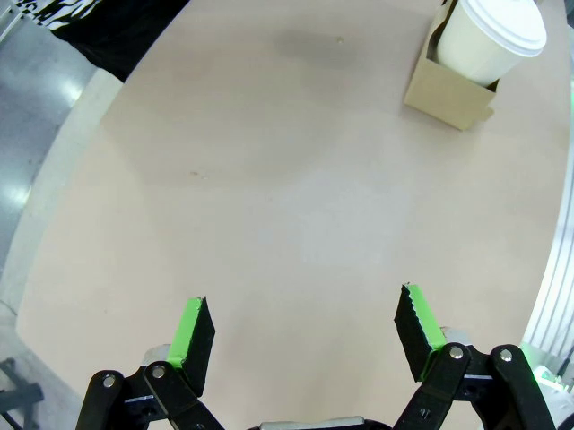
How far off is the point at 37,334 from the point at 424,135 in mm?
575

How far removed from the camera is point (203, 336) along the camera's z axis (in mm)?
123

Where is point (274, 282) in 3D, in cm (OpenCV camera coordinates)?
(-1.2, 6.5, 33.2)

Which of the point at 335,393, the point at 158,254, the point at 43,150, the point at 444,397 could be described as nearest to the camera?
the point at 444,397

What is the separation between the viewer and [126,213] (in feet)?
1.177

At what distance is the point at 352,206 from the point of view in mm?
339

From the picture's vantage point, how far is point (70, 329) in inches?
13.39

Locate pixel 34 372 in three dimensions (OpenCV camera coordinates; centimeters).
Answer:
(-144.5, 87.4, 130.4)

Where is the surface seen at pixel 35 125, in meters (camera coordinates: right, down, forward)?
(-1.516, -0.567, 1.485)

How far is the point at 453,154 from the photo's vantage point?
13.38 inches

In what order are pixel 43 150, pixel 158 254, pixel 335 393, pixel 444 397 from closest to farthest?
1. pixel 444 397
2. pixel 335 393
3. pixel 158 254
4. pixel 43 150

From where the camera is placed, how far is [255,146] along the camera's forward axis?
1.180ft

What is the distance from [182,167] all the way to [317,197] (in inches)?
6.30

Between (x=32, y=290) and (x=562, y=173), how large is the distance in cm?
75.4

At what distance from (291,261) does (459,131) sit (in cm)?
25.2

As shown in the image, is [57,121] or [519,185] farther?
[57,121]

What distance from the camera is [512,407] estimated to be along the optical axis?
0.214 feet

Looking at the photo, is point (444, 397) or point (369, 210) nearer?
point (444, 397)

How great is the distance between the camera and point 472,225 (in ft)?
1.065

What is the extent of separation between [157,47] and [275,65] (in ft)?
0.607

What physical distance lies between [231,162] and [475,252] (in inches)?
11.52

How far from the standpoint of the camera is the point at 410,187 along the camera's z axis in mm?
337

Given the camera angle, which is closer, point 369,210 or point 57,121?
point 369,210
